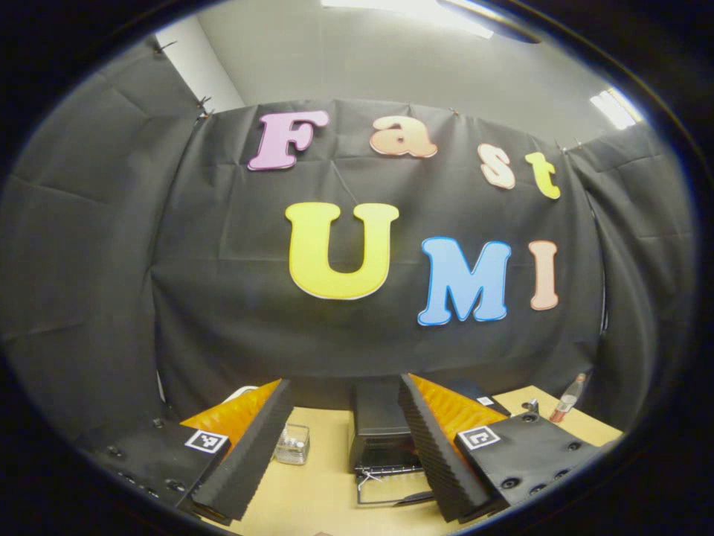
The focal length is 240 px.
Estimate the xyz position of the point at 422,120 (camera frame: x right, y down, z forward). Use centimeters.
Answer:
(28.5, -69.8, 78.8)

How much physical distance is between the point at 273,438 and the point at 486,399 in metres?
0.56

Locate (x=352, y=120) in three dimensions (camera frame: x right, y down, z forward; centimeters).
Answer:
(-0.3, -66.9, 77.9)

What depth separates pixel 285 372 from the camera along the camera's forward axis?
2.196 ft

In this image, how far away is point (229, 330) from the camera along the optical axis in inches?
25.86

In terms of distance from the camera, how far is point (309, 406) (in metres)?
0.68

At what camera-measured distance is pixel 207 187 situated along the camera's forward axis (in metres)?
0.70

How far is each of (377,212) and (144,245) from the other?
2.640ft

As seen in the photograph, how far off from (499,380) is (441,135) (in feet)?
3.66

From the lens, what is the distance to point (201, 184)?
0.70 m

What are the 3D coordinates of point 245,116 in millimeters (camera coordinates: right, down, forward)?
(-467, -756, 748)

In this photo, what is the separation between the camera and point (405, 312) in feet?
2.31

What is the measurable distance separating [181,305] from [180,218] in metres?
0.35

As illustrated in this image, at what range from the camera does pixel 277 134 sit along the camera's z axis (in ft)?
2.48

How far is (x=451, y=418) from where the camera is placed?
8.1cm

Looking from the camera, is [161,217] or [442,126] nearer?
[161,217]

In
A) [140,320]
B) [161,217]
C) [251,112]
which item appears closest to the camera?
[140,320]

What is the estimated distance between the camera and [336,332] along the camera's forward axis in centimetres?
68.5

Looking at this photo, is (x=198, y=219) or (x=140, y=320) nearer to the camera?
(x=140, y=320)

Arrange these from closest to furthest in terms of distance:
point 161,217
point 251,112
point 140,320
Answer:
1. point 140,320
2. point 161,217
3. point 251,112

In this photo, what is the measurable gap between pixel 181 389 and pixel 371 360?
760mm

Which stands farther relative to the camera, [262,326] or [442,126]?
[442,126]

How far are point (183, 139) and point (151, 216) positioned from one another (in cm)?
44.5
